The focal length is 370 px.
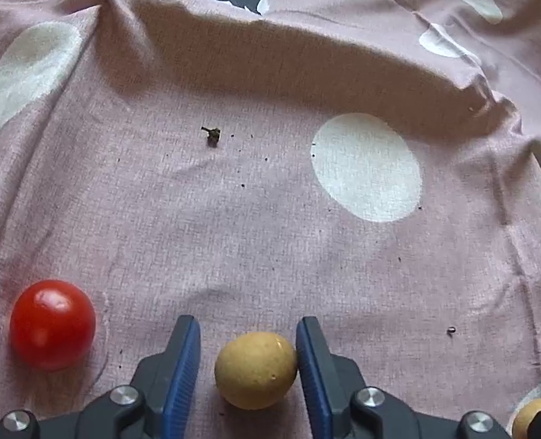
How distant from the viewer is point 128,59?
16.1cm

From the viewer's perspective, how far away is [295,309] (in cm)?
14.0

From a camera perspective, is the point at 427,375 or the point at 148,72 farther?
the point at 148,72

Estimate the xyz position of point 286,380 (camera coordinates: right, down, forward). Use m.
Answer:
(0.005, 0.049, 0.105)

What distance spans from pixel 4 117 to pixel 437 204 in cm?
21.7

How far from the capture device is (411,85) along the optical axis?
20.3 centimetres

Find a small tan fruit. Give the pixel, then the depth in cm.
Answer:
(256, 369), 10.2 cm

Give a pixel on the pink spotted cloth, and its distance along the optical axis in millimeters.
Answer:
(144, 216), 141 millimeters

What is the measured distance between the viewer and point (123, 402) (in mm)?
71

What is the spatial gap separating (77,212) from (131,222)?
0.90 inches

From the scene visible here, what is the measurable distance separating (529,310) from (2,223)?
23.6 centimetres

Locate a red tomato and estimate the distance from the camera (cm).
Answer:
[52, 333], 9.2 cm

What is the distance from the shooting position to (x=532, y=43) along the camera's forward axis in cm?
37.2

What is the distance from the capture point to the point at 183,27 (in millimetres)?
169

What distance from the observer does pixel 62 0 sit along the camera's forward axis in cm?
17.4

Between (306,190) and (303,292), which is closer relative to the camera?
(303,292)

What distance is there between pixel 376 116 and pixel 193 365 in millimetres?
171

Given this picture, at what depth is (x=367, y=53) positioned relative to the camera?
193 millimetres

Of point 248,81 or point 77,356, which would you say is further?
point 248,81

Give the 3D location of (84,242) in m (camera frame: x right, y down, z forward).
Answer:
(-0.071, 0.008, 0.128)
